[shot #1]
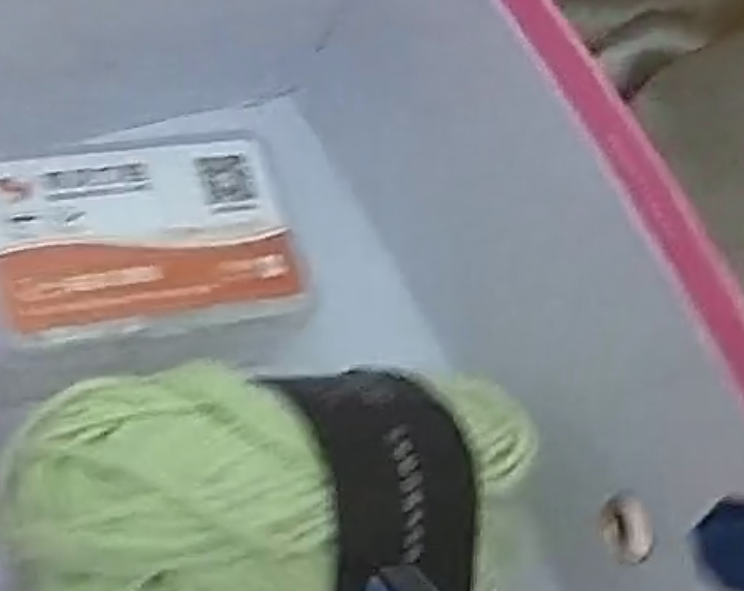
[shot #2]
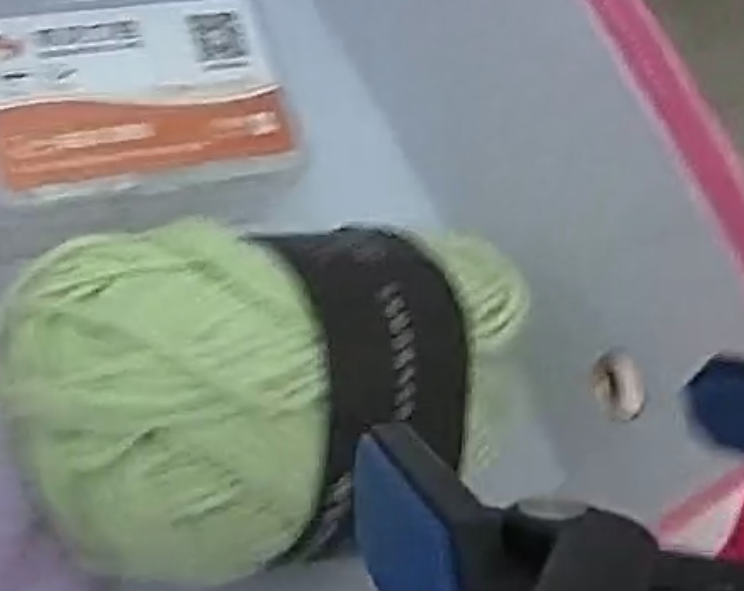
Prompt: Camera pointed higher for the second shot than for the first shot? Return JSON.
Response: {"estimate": "no"}

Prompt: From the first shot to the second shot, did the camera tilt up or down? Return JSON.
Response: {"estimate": "down"}

